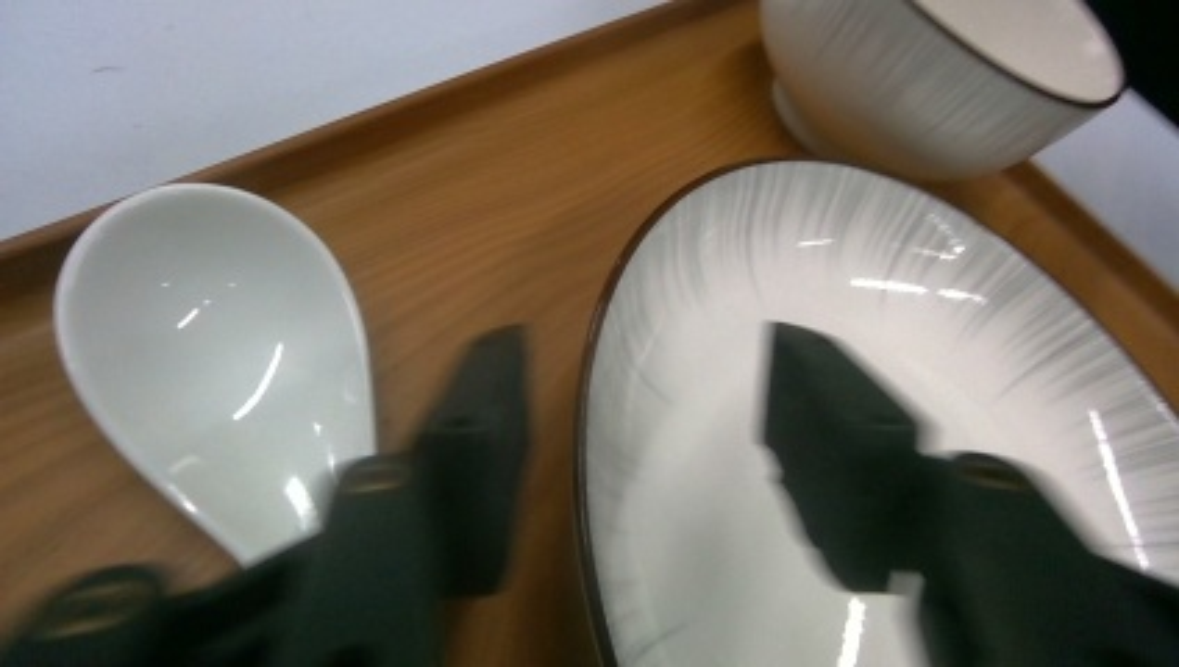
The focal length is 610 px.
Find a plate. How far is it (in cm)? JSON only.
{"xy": [807, 243], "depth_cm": 16.9}
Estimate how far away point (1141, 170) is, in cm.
33.4
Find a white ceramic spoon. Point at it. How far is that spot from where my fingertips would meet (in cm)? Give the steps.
Where the fingertips would meet: pixel (641, 373), depth ≈ 11.4 cm
White ceramic spoon: pixel (207, 315), depth ≈ 10.3 cm
Forward = object depth − fingertip depth = 10.3 − 11.4 = -1.1 cm
Right of the fingertips ≈ -7.5 cm
Down from the fingertips ≈ -1.1 cm
Straight-line distance = √(forward² + right² + down²) = √((-1.1)² + (-7.5)² + (-1.1)²) = 7.7 cm
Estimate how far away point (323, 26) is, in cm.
16.8
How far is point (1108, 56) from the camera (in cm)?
19.4
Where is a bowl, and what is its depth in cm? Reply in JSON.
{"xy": [930, 90], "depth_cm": 16.0}
